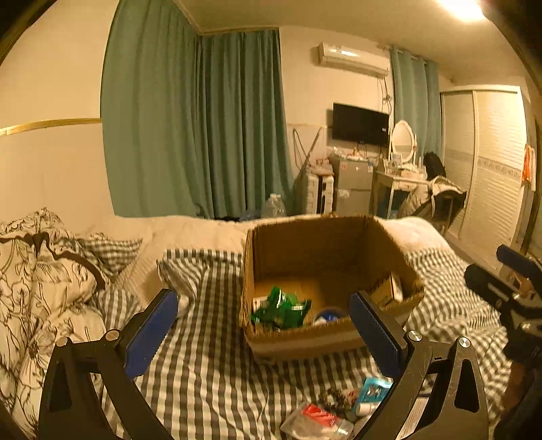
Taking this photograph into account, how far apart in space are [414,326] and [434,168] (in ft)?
8.449

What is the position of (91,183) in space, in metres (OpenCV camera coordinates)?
(-0.687, -0.192, 0.609)

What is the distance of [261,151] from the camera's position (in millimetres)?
2185

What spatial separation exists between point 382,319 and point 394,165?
8.202ft

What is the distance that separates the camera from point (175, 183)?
60.78 inches

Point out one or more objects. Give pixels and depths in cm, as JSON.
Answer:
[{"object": "teal packet", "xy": [372, 392], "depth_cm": 21.2}, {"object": "green packet", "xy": [279, 308], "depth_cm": 28.9}, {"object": "cardboard box", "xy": [298, 340], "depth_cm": 23.6}]

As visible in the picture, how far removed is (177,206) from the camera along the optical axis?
161.0 cm

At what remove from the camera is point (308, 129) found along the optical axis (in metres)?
2.055

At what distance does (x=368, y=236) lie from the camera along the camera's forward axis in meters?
0.408

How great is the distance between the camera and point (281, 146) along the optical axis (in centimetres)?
212.5

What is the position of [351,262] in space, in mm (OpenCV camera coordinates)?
(212, 74, 466)

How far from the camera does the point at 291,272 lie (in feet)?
1.556

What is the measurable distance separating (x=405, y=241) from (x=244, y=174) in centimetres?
206.6

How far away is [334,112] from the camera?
6.244ft

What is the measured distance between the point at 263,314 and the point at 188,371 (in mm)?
138

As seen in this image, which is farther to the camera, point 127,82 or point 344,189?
point 344,189

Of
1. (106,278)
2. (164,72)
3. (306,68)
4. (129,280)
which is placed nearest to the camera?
(106,278)

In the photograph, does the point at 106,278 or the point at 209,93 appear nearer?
the point at 106,278
